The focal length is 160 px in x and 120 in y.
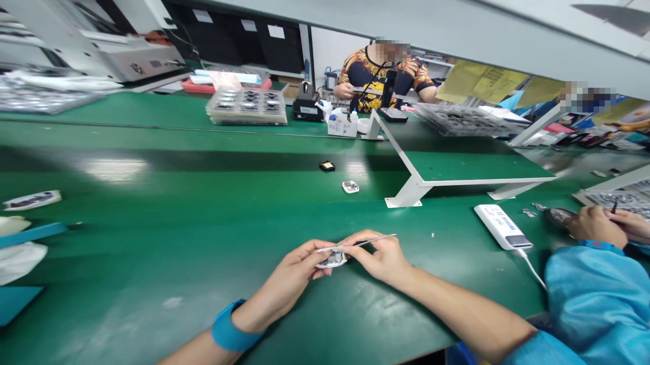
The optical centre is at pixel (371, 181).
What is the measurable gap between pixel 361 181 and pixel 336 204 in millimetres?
125

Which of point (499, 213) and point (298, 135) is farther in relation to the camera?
point (298, 135)

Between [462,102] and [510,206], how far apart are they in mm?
514

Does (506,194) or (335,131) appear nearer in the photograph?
(506,194)

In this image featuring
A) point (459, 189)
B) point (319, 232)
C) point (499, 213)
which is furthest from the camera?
point (459, 189)

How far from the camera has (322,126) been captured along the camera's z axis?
68.2 centimetres

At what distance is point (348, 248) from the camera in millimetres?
246

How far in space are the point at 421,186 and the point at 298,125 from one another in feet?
2.001

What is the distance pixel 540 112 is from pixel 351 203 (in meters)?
1.330

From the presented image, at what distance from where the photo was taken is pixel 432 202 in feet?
1.495

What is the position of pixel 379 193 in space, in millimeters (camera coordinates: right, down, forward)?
(21, 42, 440)

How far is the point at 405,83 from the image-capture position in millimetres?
941

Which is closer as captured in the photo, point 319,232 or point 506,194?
point 319,232

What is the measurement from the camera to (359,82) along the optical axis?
94.1cm

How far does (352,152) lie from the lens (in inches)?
23.75

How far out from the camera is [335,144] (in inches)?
24.52

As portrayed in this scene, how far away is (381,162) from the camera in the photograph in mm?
573

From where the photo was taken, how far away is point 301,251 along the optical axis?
25.6 centimetres

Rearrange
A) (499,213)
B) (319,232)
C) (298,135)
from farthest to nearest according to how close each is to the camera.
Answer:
(298,135), (499,213), (319,232)

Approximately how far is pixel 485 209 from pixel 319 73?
9.356ft

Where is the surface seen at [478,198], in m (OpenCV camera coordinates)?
(0.336, 0.069, 0.506)

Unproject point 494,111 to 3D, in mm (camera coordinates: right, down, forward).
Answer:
(613, -471, 800)

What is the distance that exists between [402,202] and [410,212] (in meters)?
0.048
